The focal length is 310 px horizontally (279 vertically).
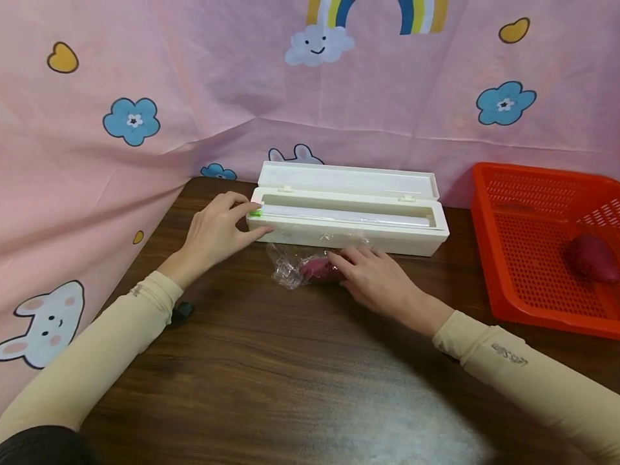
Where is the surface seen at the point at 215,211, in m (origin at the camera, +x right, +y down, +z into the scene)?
(-0.133, -0.033, 0.434)

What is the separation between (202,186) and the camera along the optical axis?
69.8 cm

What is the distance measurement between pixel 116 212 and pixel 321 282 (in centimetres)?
35.1

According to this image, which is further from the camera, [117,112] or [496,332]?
[117,112]

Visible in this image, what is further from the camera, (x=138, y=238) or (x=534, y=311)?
(x=138, y=238)

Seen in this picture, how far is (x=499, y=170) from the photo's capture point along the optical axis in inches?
23.97

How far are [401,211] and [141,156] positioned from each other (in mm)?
456

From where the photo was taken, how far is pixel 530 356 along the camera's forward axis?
0.334 m

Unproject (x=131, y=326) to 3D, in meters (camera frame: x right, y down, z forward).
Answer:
(-0.207, 0.122, 0.354)

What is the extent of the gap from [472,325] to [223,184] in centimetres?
57.3

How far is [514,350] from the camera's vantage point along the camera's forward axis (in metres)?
0.340

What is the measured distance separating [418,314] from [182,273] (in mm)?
314

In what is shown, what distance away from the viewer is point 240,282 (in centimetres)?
54.6

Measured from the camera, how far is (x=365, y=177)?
0.604 meters

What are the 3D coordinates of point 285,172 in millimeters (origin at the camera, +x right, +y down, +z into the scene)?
(-48, -128, 596)

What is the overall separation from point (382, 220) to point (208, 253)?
0.298 meters

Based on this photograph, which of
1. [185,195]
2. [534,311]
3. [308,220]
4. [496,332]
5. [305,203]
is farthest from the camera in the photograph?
[185,195]

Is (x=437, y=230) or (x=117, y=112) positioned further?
(x=437, y=230)

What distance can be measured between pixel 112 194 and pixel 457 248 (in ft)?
1.976

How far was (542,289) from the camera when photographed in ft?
1.766

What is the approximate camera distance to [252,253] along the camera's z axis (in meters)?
0.602

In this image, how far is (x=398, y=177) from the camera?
0.607 meters

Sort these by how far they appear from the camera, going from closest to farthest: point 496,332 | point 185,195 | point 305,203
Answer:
point 496,332 < point 305,203 < point 185,195
